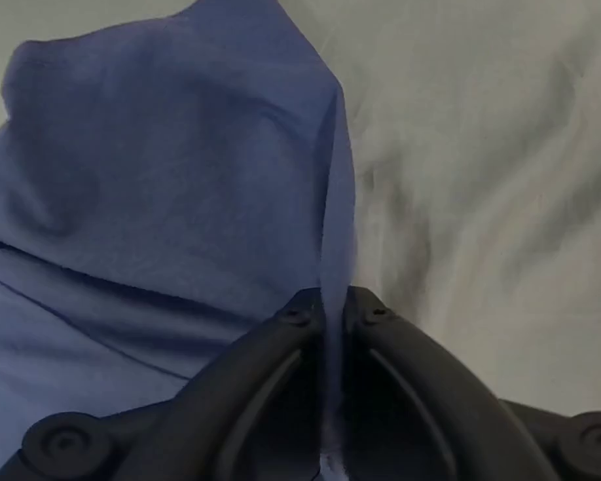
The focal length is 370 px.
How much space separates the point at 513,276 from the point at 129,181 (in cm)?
15.6

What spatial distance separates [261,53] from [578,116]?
15.9 cm

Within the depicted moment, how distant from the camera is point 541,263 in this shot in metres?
0.130

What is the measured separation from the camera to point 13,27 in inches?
6.34

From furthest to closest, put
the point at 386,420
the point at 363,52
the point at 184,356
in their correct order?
the point at 363,52 > the point at 184,356 > the point at 386,420

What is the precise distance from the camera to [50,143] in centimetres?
14.1

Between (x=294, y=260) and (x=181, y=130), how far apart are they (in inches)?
2.75

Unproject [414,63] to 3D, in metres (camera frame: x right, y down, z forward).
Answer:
(0.052, -0.079, 0.149)

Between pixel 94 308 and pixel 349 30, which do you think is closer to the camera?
pixel 94 308

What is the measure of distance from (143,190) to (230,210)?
37 mm

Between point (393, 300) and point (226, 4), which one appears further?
point (226, 4)

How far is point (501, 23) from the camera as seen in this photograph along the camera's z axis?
156 mm

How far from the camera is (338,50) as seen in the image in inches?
5.95

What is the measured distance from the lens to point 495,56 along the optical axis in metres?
0.150

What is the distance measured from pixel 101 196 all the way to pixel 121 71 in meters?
0.057

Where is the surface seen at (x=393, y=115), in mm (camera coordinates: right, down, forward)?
(39, -51, 144)

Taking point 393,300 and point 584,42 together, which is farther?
point 584,42

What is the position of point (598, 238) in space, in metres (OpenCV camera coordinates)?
(0.130, 0.008, 0.132)

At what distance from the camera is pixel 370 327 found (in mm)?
88

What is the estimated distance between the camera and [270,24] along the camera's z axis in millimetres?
150

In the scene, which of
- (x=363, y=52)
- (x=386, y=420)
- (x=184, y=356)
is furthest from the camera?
(x=363, y=52)

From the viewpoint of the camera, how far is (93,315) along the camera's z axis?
0.423 feet

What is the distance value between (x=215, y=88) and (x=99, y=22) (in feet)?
0.300
